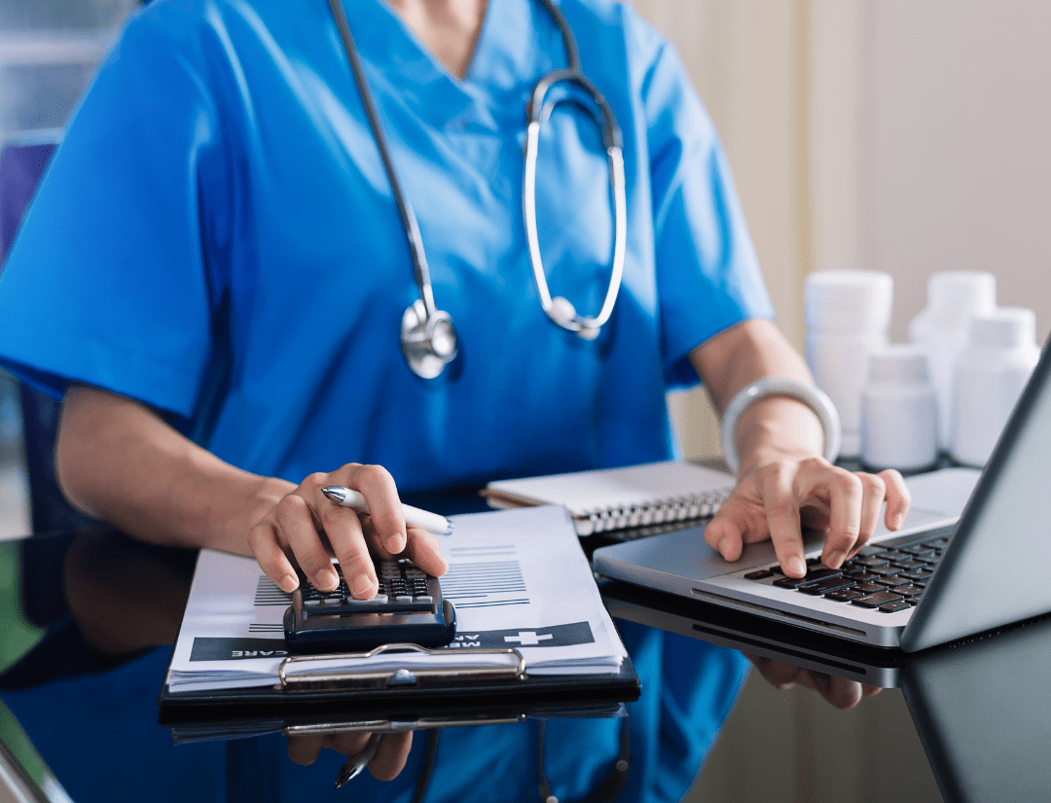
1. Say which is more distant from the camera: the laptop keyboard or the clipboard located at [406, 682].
laptop keyboard
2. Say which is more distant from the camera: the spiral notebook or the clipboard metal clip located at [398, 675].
spiral notebook
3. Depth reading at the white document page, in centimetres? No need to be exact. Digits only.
87
